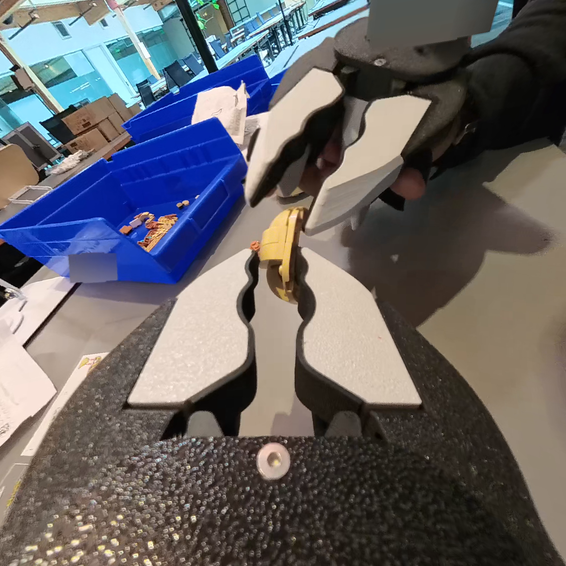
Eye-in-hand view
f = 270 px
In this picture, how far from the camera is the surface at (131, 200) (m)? 0.517
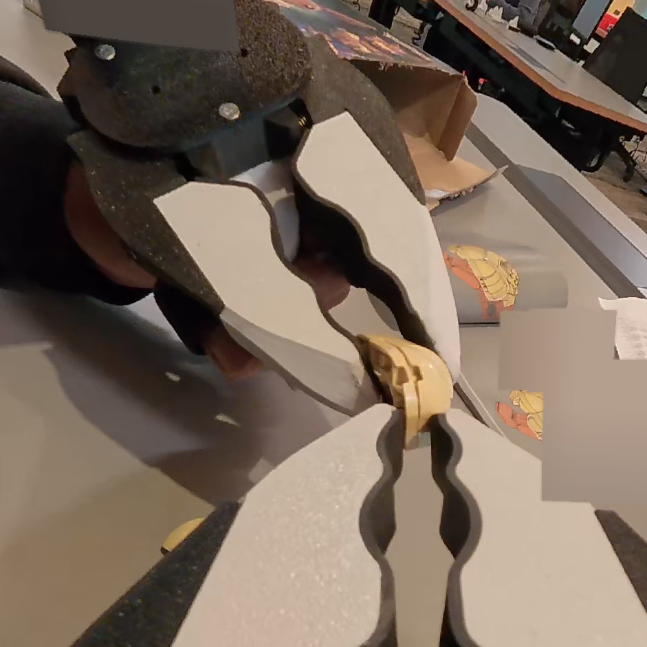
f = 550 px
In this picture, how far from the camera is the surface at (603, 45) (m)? 3.079
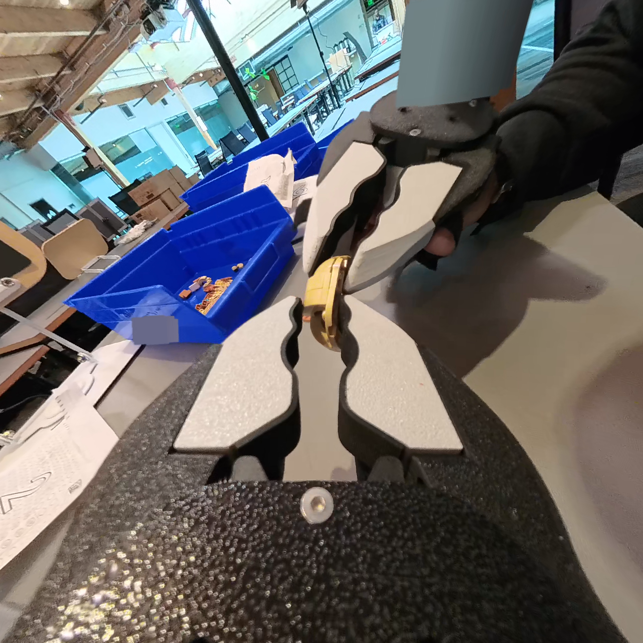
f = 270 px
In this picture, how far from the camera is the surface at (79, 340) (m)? 1.766
